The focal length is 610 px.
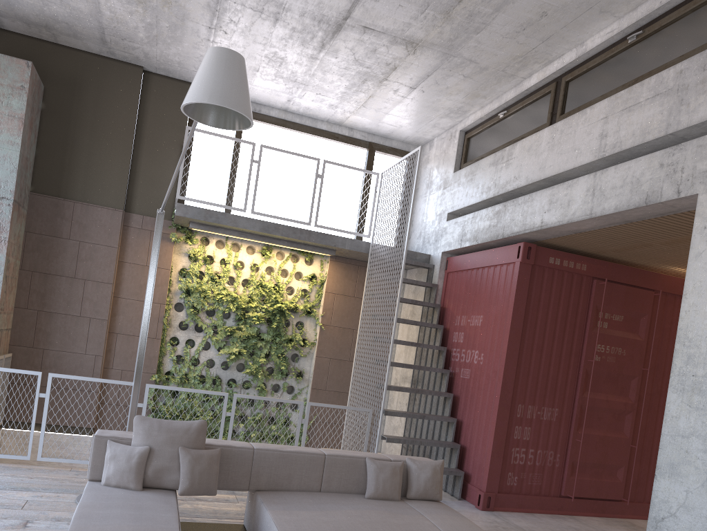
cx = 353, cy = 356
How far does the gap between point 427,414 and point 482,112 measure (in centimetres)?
406

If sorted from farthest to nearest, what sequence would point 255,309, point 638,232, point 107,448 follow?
point 255,309 → point 638,232 → point 107,448

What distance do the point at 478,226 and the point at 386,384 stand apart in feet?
7.74

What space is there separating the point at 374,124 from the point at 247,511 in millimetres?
6396

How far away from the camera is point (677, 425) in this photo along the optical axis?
444 cm

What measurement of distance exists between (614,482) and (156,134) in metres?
7.67

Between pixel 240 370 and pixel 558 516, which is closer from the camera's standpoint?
pixel 558 516

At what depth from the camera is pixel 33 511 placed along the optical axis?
5.06m

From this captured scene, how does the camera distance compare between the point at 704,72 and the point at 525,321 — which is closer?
the point at 704,72

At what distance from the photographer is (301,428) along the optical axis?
376 inches

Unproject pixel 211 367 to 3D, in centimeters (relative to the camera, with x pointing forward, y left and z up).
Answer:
(921, 216, -16)

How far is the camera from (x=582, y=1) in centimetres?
547

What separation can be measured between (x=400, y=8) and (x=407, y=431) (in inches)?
213

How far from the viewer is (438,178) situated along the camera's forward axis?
9.11 metres

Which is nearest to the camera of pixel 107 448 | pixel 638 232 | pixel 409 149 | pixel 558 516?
pixel 107 448

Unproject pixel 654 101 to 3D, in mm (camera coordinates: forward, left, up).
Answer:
(5087, -2532, 2144)

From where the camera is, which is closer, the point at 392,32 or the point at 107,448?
the point at 107,448

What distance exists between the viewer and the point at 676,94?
16.0 ft

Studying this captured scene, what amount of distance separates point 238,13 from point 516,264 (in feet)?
13.5

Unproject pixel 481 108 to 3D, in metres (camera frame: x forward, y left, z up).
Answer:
(8.07, -1.71, 3.31)

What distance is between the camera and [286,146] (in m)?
9.24

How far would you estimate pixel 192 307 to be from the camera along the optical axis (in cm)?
896

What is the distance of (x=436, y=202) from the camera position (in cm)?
903
